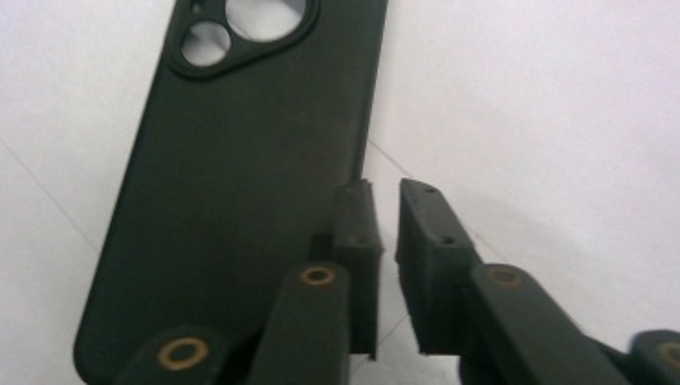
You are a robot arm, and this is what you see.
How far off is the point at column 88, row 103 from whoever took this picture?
About 0.150 m.
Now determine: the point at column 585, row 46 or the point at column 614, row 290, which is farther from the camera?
Probably the point at column 585, row 46.
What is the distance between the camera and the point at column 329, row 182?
The depth is 0.128 m.
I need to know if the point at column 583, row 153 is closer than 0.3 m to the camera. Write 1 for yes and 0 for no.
1
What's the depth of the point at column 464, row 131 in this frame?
Around 0.140 m.
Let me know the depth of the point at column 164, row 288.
That's 0.123 m.
